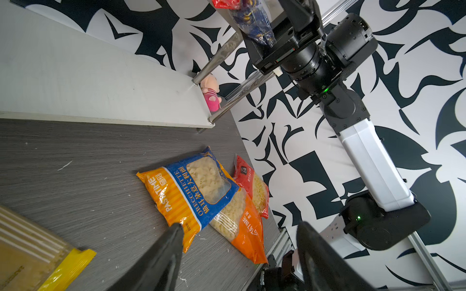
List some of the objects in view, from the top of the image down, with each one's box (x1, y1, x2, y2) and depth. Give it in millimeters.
white shelf board: [0, 1, 213, 128], 270 mm
pink pig toy: [200, 74, 222, 112], 705 mm
blue orange pasta bag: [137, 147, 239, 253], 394 mm
red food bag: [234, 155, 269, 219], 641 mm
orange pasta bag: [210, 188, 268, 264], 499 mm

